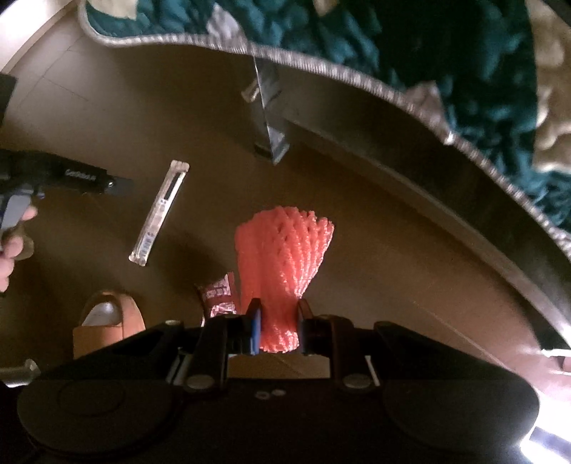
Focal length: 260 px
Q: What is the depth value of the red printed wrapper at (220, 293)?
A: About 27.0 centimetres.
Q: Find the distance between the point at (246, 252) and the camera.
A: About 13.7 centimetres.
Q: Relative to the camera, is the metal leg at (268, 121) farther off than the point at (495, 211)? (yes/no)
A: Yes.
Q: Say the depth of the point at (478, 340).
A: About 24.2 centimetres.
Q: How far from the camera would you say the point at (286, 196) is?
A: About 29.5 centimetres.
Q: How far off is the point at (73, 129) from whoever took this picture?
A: About 37.5 centimetres.
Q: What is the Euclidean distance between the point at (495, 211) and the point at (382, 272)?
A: About 13.8 centimetres.
